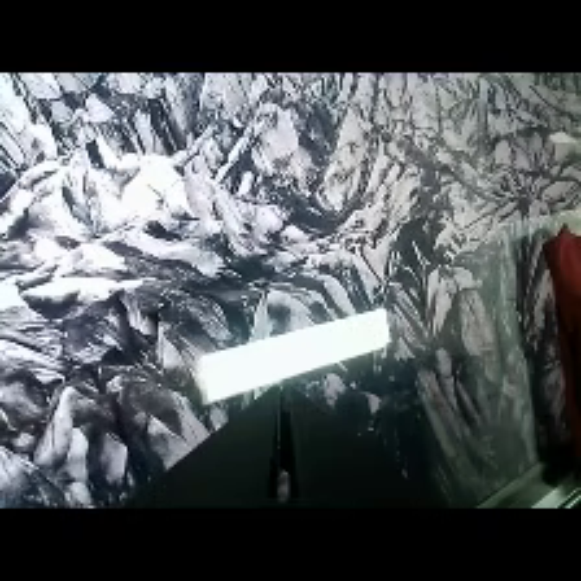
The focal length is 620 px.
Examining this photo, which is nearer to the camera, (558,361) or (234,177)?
(234,177)

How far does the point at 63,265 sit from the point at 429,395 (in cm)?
41.2

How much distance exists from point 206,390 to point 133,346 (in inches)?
2.81

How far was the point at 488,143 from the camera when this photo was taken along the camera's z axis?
0.777 meters

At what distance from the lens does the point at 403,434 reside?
2.081ft

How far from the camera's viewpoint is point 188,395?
478mm

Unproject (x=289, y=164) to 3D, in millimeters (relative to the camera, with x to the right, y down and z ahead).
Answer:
(16, -124, 563)

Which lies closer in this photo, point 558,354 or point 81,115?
point 81,115

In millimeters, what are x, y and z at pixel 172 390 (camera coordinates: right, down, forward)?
(-75, 67, 471)

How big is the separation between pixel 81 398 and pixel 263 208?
223 millimetres

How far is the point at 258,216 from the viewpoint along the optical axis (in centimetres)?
53.5

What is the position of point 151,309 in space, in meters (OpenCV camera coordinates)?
(-0.089, 0.006, 0.464)

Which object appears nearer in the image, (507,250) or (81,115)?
(81,115)

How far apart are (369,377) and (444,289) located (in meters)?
0.159

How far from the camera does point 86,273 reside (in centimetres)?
43.5

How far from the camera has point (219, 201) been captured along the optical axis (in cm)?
51.2

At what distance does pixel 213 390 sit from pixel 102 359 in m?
0.097

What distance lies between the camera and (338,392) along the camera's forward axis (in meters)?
0.580

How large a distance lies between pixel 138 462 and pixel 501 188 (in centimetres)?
57.6

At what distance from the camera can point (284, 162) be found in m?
0.560

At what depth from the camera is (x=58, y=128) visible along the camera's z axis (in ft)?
1.420
